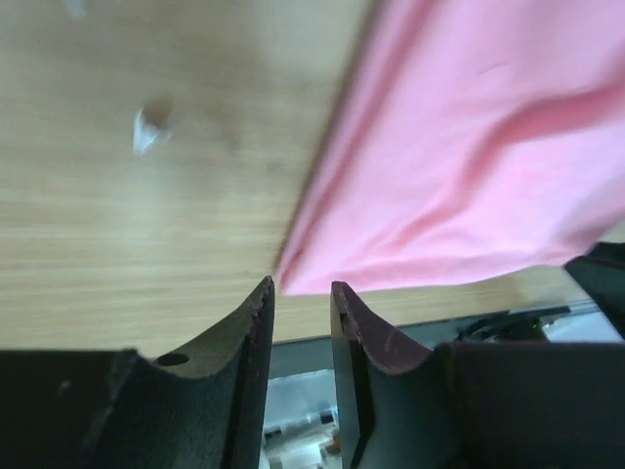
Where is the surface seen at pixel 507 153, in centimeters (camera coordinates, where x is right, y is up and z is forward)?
(8.3, 3.6, 16.4)

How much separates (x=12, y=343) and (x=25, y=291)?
0.062 meters

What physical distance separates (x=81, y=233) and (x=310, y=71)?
0.107 m

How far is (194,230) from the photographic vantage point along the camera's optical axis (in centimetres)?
16.7

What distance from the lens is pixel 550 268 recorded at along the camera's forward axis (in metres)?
0.378

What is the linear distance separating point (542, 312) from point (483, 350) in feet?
1.952

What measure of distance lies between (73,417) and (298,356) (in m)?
0.370

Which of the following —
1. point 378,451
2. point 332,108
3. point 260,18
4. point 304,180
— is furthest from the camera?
point 304,180

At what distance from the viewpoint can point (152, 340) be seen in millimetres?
260

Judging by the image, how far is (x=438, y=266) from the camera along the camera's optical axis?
9.58 inches

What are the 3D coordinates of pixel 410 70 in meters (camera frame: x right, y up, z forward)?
(0.030, 0.052, 0.119)

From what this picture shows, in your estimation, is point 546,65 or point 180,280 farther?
point 180,280

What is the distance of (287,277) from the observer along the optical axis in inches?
8.40

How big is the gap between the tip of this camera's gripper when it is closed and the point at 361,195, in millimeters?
46

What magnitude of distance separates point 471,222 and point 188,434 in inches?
7.37

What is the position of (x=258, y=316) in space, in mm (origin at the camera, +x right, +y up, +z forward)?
(-14, -21, 101)

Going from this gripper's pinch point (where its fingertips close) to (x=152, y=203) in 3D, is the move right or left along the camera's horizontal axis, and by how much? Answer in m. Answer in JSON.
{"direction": "left", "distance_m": 0.058}

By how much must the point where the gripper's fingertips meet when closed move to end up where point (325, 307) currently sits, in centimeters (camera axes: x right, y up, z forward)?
(1.3, -3.6, 14.6)

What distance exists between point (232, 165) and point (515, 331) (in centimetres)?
51.8

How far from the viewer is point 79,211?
0.139 metres

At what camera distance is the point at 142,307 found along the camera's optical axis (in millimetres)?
214

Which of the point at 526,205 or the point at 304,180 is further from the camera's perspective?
the point at 526,205

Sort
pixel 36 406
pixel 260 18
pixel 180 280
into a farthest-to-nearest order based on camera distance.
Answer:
pixel 180 280 → pixel 260 18 → pixel 36 406

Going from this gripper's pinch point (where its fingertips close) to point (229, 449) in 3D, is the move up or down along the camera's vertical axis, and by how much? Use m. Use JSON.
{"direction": "down", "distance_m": 0.020}

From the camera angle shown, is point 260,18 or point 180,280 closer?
point 260,18

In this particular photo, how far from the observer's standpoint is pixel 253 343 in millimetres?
83

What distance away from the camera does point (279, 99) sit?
0.398ft
